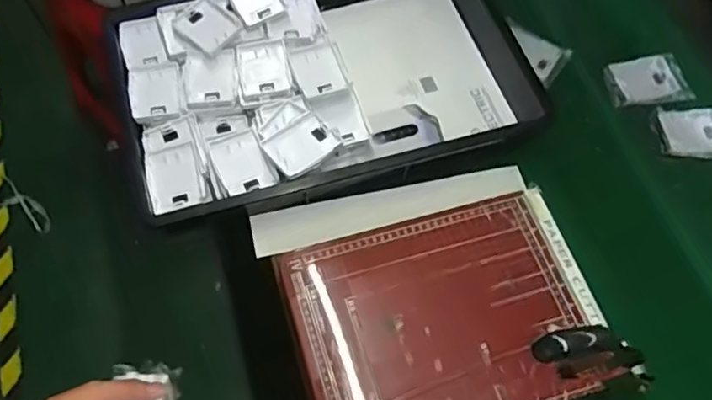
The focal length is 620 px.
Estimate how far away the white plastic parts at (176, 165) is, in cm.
80.7
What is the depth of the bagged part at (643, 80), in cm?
92.8
